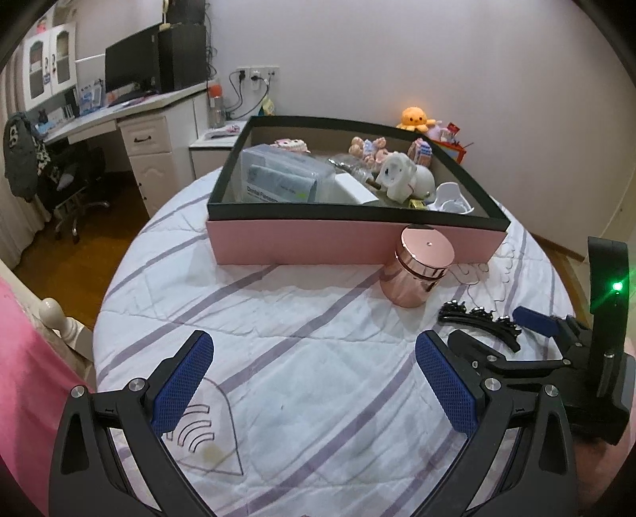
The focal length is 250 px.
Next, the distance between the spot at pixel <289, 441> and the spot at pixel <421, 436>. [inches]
3.2
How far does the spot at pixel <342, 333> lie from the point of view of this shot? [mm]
162
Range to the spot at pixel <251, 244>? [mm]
180
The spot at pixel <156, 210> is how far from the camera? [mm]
1152
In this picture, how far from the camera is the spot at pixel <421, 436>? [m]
0.112
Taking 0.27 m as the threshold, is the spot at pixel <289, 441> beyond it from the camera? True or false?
False
